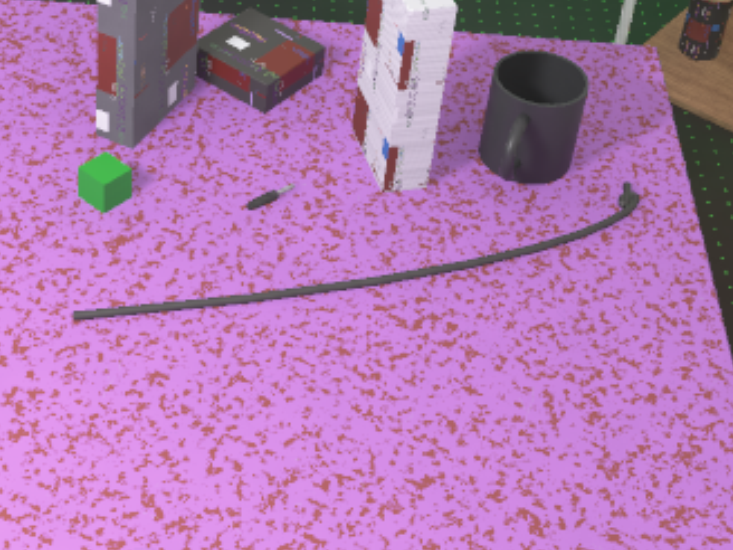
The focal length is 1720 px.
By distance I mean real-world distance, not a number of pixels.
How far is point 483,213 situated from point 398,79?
5.24 inches

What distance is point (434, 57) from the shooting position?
4.070ft

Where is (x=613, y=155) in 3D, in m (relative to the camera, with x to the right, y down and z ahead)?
(0.196, -0.095, 1.383)

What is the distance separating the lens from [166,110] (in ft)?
4.45

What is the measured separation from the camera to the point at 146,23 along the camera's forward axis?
126.2cm

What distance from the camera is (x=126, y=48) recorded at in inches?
49.73

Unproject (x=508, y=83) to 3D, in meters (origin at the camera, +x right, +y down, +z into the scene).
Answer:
(0.111, -0.150, 1.358)

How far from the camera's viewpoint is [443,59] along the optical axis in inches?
48.99

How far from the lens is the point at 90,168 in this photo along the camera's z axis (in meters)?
1.26

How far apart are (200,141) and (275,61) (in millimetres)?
97

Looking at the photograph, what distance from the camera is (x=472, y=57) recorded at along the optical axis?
146.4 cm

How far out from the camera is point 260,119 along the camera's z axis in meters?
1.37

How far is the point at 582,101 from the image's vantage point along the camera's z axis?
131.0 cm

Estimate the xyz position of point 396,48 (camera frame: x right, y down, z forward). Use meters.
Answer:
(0.022, -0.163, 1.241)
